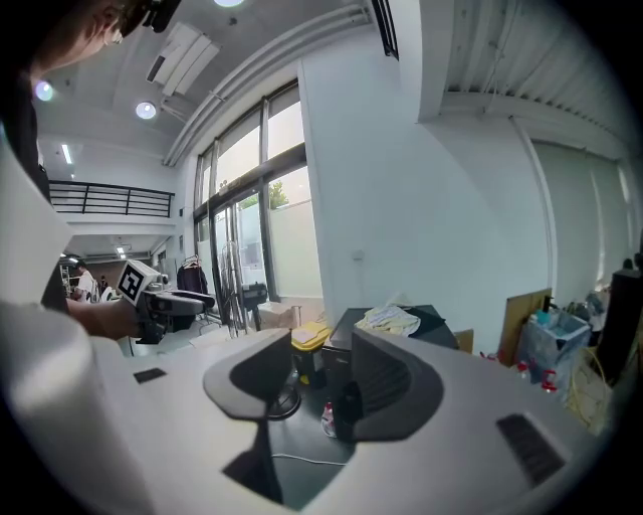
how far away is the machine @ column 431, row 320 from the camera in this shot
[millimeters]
668 millimeters
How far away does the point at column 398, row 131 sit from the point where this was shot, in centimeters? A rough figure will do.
105 centimeters
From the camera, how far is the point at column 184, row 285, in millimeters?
2516 millimeters
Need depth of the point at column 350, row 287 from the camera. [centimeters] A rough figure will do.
134 centimeters
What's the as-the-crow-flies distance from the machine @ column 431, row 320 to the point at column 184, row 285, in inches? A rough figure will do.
155 inches
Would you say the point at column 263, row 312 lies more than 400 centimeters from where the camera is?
no
